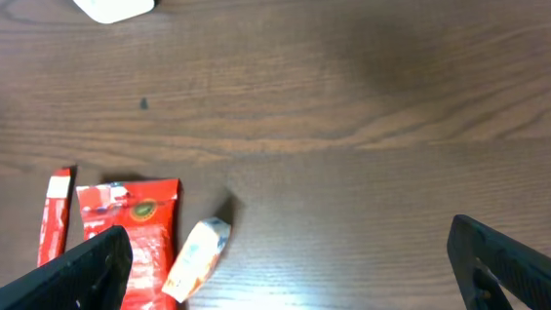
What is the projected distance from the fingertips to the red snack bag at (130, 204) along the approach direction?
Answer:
The approach depth from the fingertips to the red snack bag at (130, 204) is about 8.5 inches.
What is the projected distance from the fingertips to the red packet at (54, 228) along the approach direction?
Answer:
The approach depth from the fingertips to the red packet at (54, 228) is about 8.7 inches.
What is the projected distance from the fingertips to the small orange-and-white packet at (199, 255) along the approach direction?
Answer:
The approach depth from the fingertips to the small orange-and-white packet at (199, 255) is about 6.0 inches.
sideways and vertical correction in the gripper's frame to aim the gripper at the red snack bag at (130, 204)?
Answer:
To center the red snack bag at (130, 204) on the tool axis, the gripper moves 6.8 inches left and 5.8 inches down.
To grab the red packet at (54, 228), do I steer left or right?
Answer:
The red packet at (54, 228) lies to the gripper's left.
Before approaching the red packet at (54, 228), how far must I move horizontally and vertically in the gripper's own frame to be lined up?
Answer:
The in-plane displacement from the gripper axis to the red packet at (54, 228) amounts to 10.8 inches left and 7.5 inches down.
